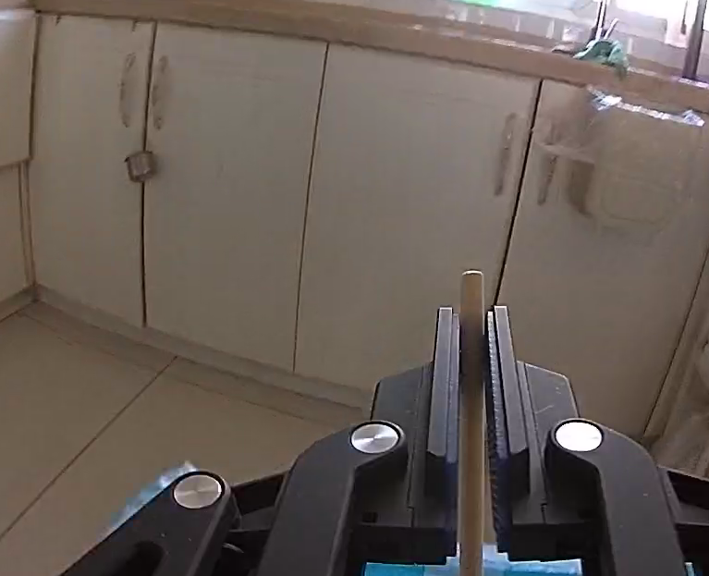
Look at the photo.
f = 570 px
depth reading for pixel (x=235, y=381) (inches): 48.7
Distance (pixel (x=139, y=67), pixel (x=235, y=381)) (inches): 26.9
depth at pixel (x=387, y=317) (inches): 42.3
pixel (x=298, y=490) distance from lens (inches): 3.0
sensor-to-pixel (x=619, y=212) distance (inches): 30.6
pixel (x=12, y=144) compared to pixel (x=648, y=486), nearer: pixel (x=648, y=486)
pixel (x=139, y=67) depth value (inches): 39.6
